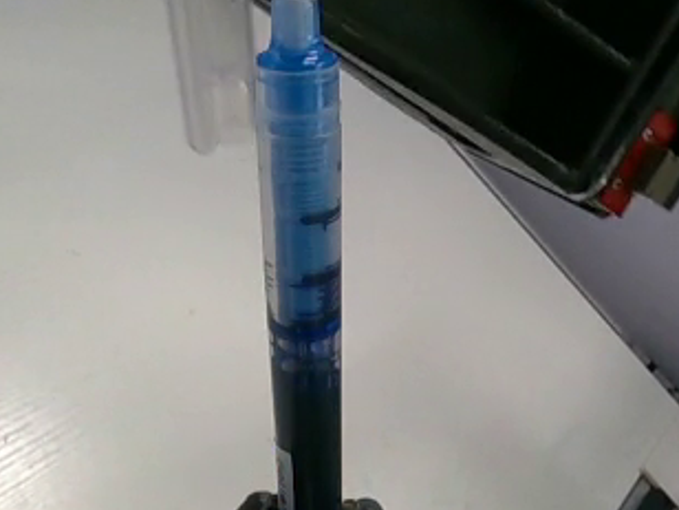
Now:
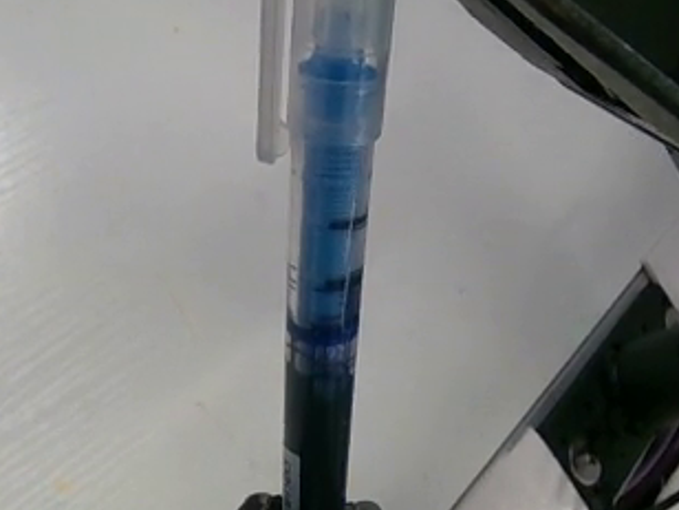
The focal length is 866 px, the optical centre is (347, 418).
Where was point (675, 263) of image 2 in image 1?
[672, 467]
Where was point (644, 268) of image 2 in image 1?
[644, 475]
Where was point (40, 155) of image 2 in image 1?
[80, 422]
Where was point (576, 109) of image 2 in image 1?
[556, 342]
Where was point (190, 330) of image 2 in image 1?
out of view
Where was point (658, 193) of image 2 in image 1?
[646, 408]
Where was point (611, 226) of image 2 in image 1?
[605, 439]
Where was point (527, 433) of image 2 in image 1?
out of view
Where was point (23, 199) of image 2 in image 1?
[65, 460]
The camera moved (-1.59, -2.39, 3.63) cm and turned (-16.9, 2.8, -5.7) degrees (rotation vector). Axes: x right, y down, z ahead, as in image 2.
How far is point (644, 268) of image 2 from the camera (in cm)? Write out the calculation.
Match in image 1: (644, 475)
Lens distortion: small
Corrected for the turn = (644, 475) rotated by (16.9, -2.8, 5.7) degrees = (608, 245)
Disparity in x = 608 - 644 = -36 px
Pixels from centre = 608 - 347 = 261 px
Depth = (focal length * move right - pixels from centre * move ahead) / disparity = (866 * (-1.59) - 261 * 3.63) / (-36) = (-1376.94 - 947.43) / (-36) = -2324.37 / (-36) = 64.6 cm
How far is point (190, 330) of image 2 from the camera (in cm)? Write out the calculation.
Match in image 1: out of view, so can't triangulate
Depth by eye: about 39.7 cm
